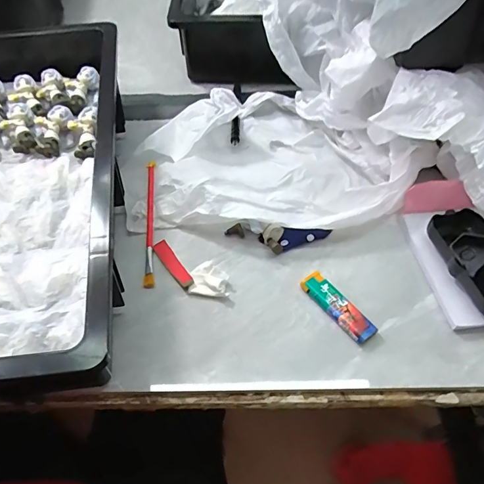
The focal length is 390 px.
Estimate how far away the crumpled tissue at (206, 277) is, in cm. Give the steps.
Edges: (188, 290), (230, 289)
Actual size parallel to the image plane ≈ 4.1 cm
Apparent size = sqrt((230 - 188)^2 + (290 - 289)^2) = 42 px
Depth = focal length * actual size / apparent size = 390 * 4.1 / 42 = 38.1 cm
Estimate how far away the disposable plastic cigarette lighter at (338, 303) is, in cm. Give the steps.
Edges: (306, 276), (369, 338)
Actual size parallel to the image plane ≈ 8.1 cm
Apparent size = sqrt((369 - 306)^2 + (338 - 276)^2) = 88 px
Depth = focal length * actual size / apparent size = 390 * 8.1 / 88 = 35.9 cm
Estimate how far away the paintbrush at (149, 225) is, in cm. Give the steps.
Edges: (149, 161), (148, 289)
Actual size parallel to the image plane ≈ 14.1 cm
Apparent size = sqrt((149 - 148)^2 + (289 - 161)^2) = 128 px
Depth = focal length * actual size / apparent size = 390 * 14.1 / 128 = 43.0 cm
